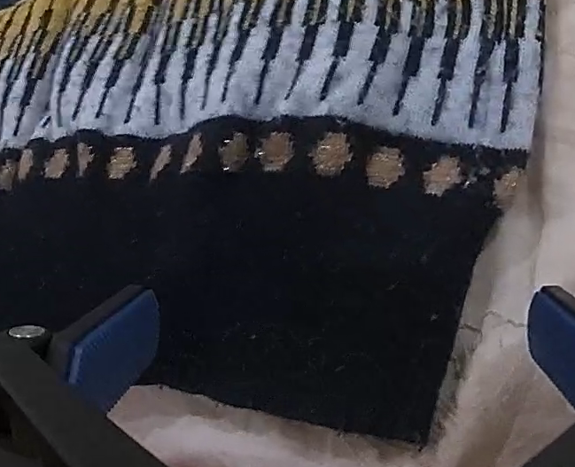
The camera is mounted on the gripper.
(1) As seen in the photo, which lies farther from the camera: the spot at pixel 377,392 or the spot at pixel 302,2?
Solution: the spot at pixel 302,2
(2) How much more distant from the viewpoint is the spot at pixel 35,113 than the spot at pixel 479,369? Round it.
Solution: 7 centimeters
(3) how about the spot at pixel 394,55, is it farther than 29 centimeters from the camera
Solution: no
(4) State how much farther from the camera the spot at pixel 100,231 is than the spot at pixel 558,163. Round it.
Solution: 3 centimeters
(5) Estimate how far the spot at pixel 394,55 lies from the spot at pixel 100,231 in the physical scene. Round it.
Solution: 11 centimeters
